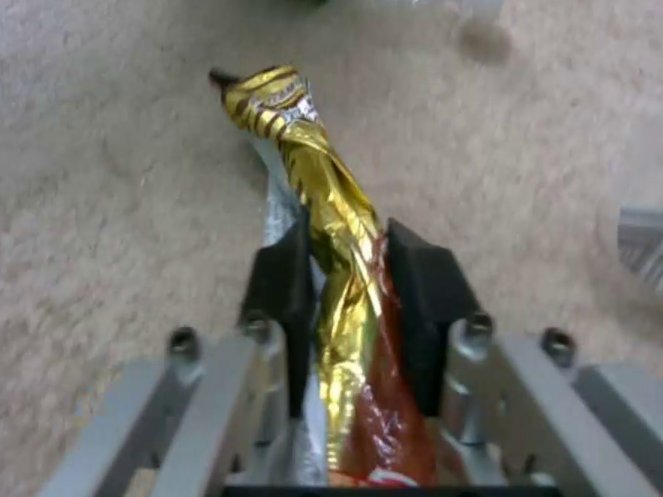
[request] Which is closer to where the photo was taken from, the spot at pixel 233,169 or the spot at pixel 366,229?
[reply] The spot at pixel 366,229.
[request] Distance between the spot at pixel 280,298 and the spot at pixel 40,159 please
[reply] 18.4cm.
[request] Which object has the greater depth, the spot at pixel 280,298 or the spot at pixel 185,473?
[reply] The spot at pixel 280,298.
